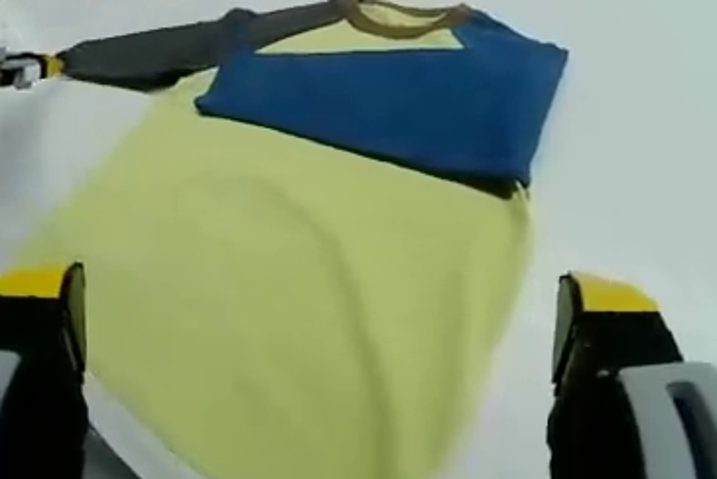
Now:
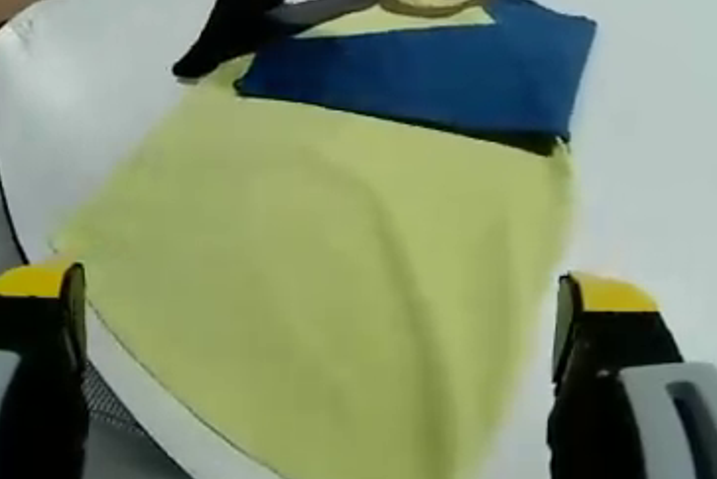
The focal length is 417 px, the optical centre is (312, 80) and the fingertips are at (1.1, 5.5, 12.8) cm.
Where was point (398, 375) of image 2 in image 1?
[352, 414]
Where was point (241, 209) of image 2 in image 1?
[198, 238]
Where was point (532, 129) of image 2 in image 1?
[493, 170]
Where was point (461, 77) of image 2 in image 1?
[425, 108]
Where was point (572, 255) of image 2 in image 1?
[526, 305]
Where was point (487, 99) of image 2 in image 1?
[449, 134]
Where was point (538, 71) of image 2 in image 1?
[504, 105]
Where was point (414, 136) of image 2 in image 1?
[374, 171]
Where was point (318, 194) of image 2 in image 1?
[274, 227]
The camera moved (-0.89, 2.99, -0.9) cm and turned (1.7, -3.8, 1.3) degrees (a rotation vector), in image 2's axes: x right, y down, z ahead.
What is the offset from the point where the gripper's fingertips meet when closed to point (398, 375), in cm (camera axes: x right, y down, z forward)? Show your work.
In image 1: (352, 414)
Lens distortion: too large to triangulate
Depth ≈ 16.1 cm
Right of the camera ≈ 4.1 cm
Down from the camera ≈ 14.2 cm
Offset = (right, down, depth) - fingertips = (4.1, 14.2, 16.1) - (1.1, 5.5, 12.8) = (3.0, 8.7, 3.3) cm
Would closing now pinch that exact spot? no
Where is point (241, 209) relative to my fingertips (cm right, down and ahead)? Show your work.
In image 1: (198, 238)
Lens distortion: too large to triangulate
Depth ≈ 28.0 cm
Right of the camera ≈ -5.0 cm
Down from the camera ≈ 9.1 cm
Offset = (right, down, depth) - fingertips = (-5.0, 9.1, 28.0) - (1.1, 5.5, 12.8) = (-6.1, 3.6, 15.2) cm
Would closing now pinch that exact spot? no
